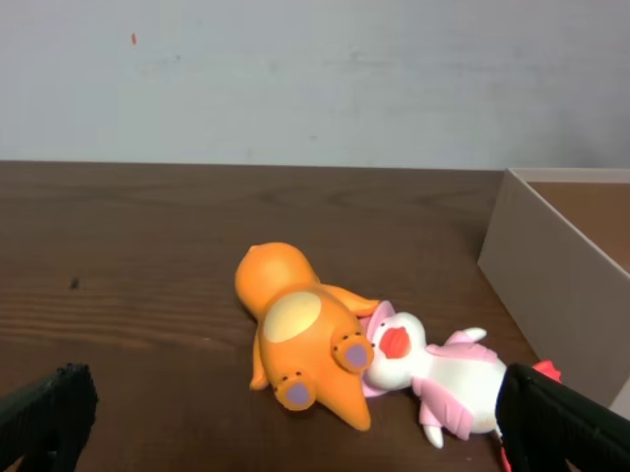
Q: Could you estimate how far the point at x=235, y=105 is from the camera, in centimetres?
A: 56.5
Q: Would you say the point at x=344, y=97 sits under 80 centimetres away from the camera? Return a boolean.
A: true
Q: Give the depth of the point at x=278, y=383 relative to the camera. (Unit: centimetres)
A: 24.0
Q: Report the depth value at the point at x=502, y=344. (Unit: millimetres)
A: 340
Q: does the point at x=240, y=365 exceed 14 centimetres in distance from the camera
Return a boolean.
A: true
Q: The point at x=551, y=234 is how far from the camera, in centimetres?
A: 31.6
